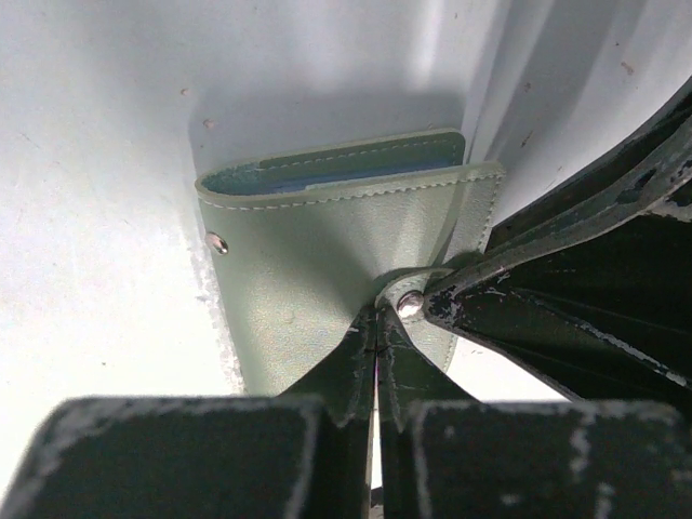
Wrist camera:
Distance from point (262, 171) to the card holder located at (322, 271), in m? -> 0.032
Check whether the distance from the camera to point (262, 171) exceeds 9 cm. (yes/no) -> Yes.
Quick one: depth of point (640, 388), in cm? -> 10.8
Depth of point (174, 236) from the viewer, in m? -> 0.126
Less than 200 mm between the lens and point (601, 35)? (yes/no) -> Yes.
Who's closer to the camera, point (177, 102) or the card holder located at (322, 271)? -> point (177, 102)
